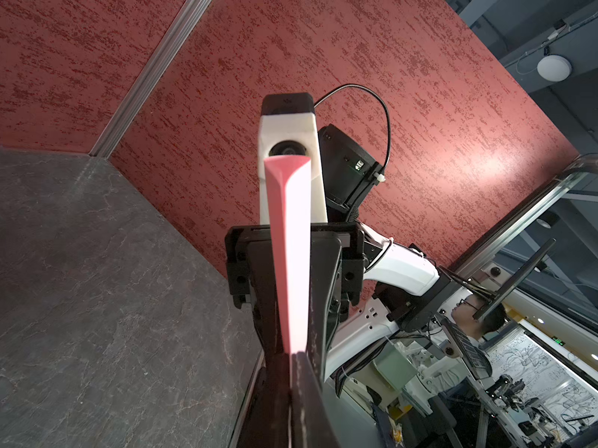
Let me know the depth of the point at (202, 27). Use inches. 27.5
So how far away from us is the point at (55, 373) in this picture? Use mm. 331
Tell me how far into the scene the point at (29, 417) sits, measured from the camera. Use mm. 288
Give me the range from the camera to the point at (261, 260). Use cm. 15.8
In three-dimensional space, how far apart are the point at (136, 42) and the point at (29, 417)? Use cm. 74.3
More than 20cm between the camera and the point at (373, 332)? Yes
